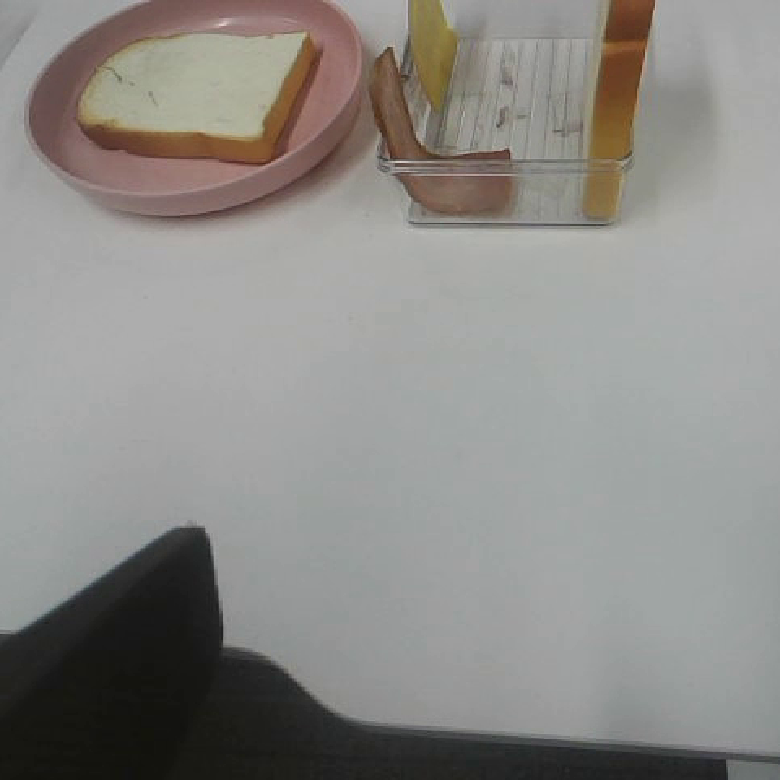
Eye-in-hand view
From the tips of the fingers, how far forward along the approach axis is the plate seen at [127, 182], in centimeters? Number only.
38.5
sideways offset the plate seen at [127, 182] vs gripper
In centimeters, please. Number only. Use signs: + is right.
-21.2
